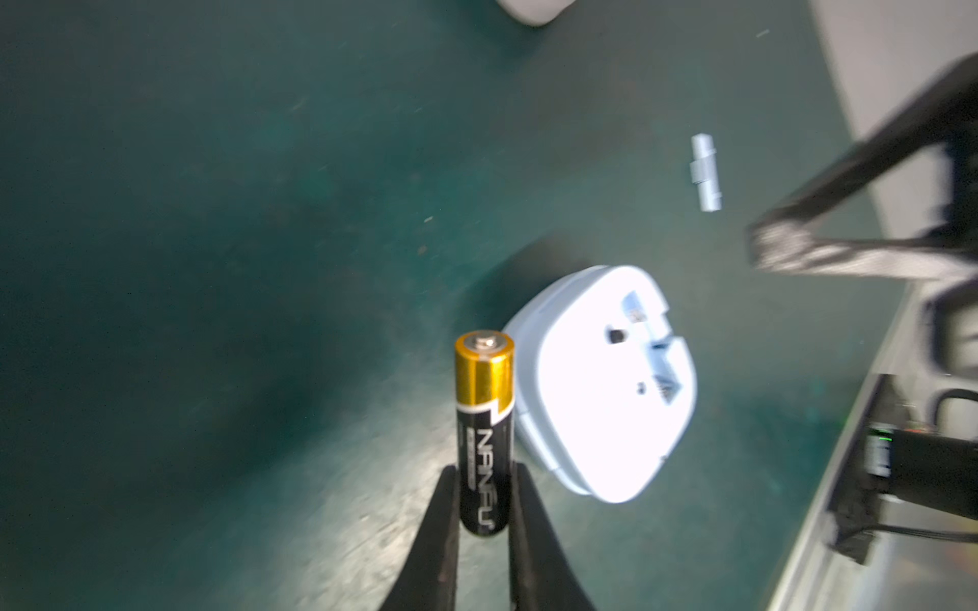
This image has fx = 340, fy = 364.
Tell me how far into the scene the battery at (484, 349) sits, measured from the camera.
0.077 metres

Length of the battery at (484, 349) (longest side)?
0.050 metres

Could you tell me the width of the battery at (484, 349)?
0.013 metres

